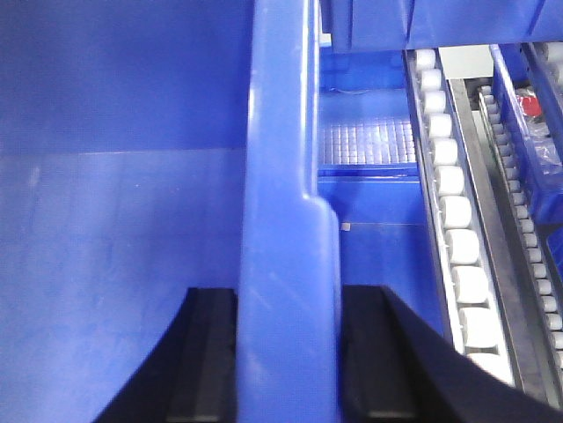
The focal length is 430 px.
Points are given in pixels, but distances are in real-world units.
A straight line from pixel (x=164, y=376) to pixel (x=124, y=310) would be 21.3 cm long.
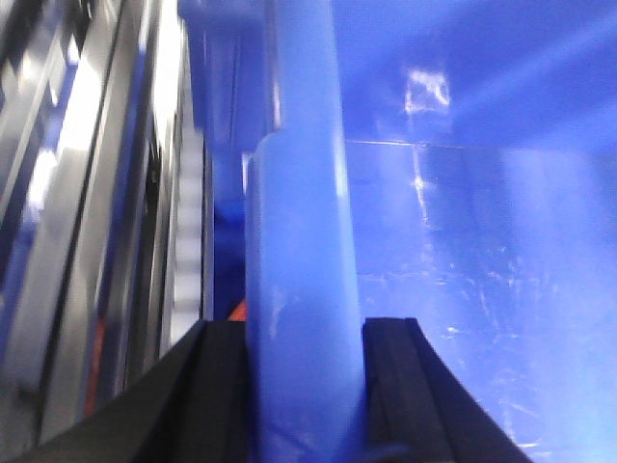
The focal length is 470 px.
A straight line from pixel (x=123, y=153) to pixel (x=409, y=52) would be 29.0 cm long.
